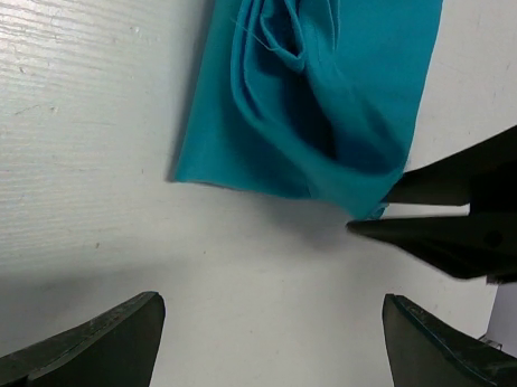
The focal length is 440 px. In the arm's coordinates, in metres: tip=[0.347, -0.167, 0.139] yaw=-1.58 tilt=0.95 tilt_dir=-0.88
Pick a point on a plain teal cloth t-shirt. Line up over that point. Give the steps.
Plain teal cloth t-shirt: at (313, 72)
Where the gripper would land: (106, 232)
Error right in the image ≈ 0.100 m
Error up in the image ≈ 0.081 m
Image right, in the arm's axes = (cos(yaw), sin(yaw)) = (cos(-1.58), sin(-1.58)) = (-0.009, -1.000)
Image up, in the arm's axes = (-sin(yaw), cos(yaw)) = (1.000, -0.009)
Move = error right * image right + error up * image up = 0.100 * (-0.009, -1.000) + 0.081 * (1.000, -0.009) = (0.080, -0.101) m
New position = tip + move = (0.347, -0.167) + (0.080, -0.101) = (0.427, -0.268) m
Length of the move = sqrt(0.080^2 + (-0.101)^2) = 0.129 m
Lined up to begin with (within 0.02 m)? 0.129 >= 0.02, so no
